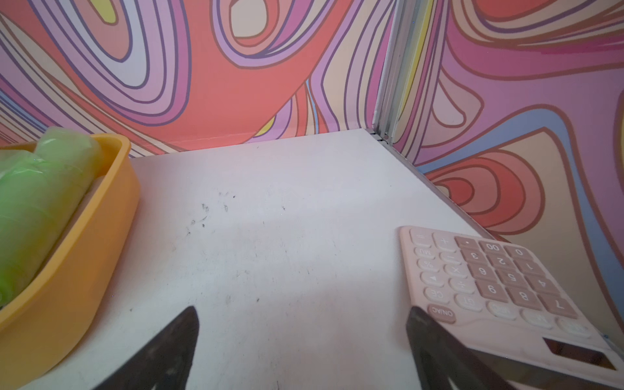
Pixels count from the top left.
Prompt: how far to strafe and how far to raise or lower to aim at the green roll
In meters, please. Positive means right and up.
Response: -0.207, 0.020

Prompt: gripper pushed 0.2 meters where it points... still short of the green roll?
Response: no

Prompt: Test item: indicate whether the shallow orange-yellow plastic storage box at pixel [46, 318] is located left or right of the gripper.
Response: left

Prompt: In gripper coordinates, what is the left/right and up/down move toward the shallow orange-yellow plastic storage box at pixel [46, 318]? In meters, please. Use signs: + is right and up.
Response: -0.154, -0.033

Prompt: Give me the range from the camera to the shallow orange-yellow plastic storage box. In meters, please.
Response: 0.131

